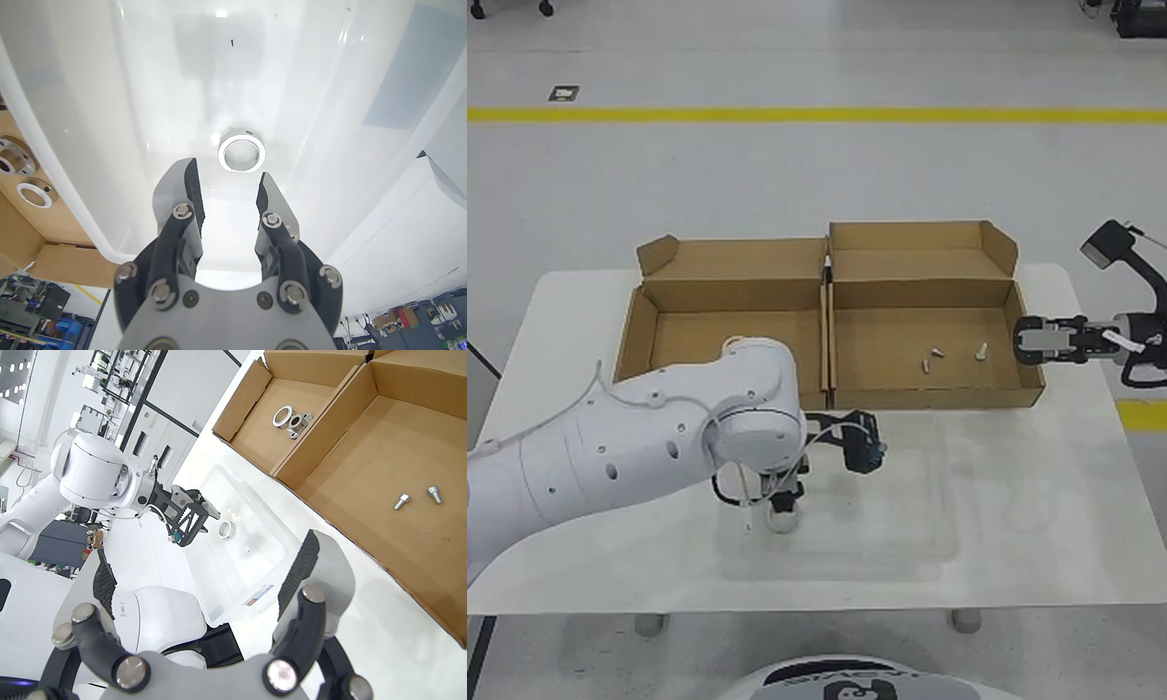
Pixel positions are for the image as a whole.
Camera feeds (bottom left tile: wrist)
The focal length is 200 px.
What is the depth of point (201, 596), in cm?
38.4
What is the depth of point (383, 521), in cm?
25.6
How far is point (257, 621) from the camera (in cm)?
38.0
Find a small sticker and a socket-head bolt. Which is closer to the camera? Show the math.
Small sticker: at (259, 594), depth ≈ 33.2 cm
Socket-head bolt: at (402, 501), depth ≈ 23.9 cm
Comparison: 23.9 < 33.2
Closer: socket-head bolt
